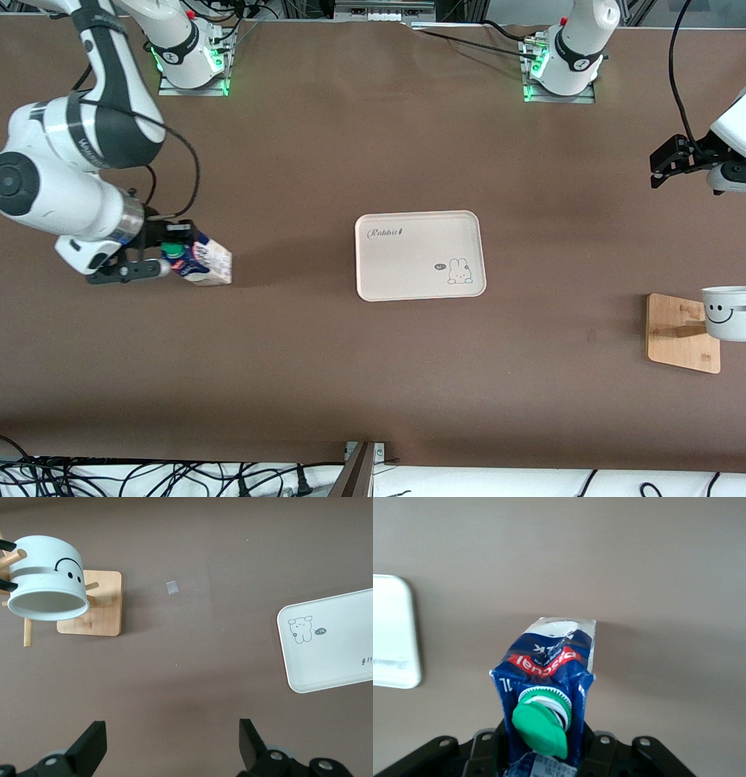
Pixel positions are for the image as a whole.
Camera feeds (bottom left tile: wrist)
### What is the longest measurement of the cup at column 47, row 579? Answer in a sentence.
It's about 12.0 cm long.

